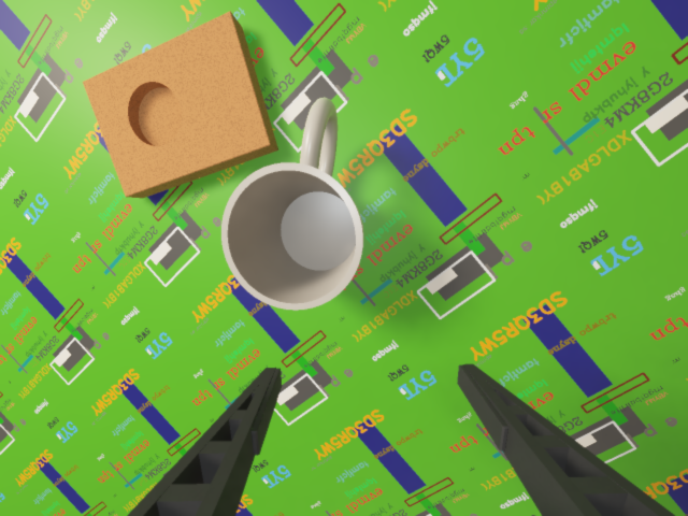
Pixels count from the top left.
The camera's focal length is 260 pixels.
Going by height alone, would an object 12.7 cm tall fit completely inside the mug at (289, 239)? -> no
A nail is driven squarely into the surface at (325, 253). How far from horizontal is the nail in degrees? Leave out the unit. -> 90
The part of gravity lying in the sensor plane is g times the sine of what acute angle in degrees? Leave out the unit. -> 12
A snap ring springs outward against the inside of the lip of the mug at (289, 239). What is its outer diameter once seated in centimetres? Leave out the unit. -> 6.6
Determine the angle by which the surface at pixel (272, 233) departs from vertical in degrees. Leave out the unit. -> 6
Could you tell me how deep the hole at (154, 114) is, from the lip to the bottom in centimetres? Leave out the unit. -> 0.8
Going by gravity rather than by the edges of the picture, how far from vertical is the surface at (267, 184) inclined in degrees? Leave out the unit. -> 3
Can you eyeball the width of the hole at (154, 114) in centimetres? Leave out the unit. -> 4.2
